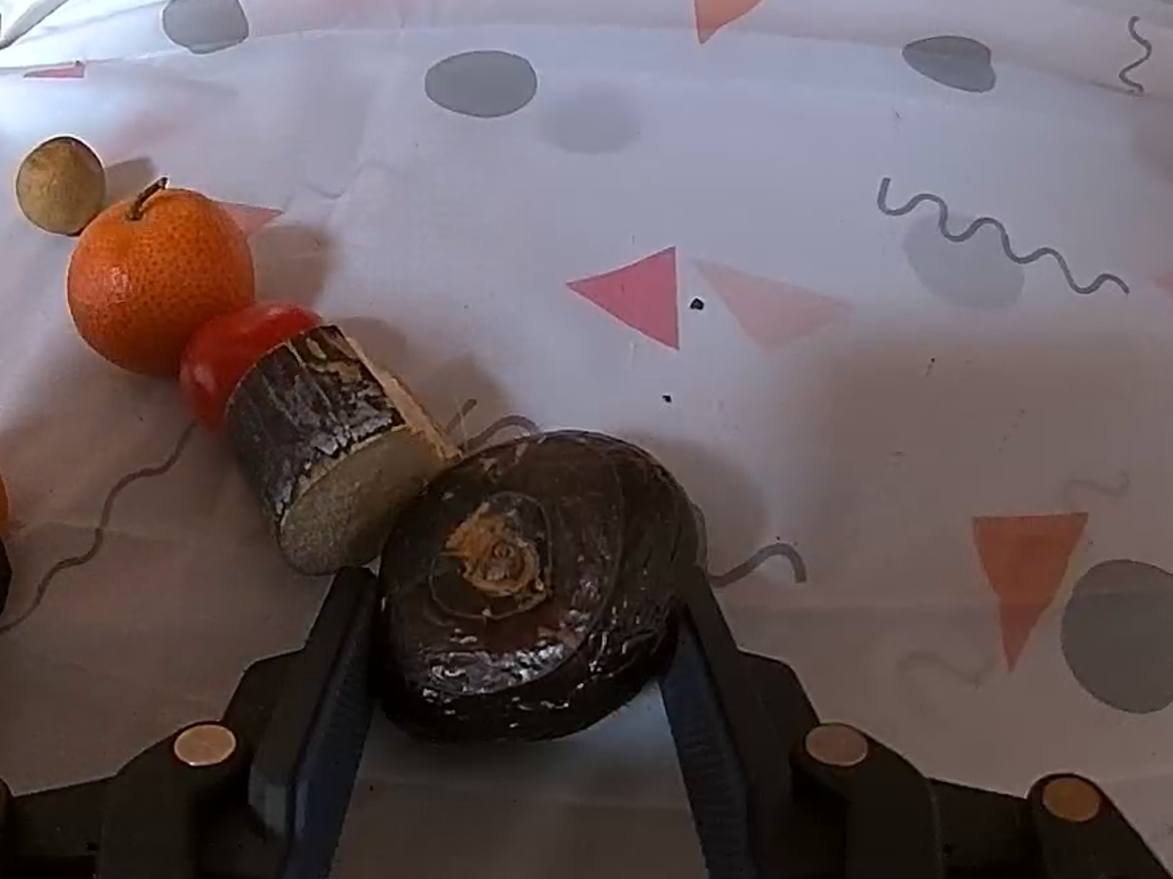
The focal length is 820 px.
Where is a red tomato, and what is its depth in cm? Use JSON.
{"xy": [236, 339], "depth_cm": 13.8}
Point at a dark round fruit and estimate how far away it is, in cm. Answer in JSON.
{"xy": [531, 573], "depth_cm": 10.4}
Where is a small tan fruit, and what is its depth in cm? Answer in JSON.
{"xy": [57, 177], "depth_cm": 18.3}
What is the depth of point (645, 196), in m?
0.187
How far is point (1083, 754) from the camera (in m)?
0.096
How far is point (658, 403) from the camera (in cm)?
14.8
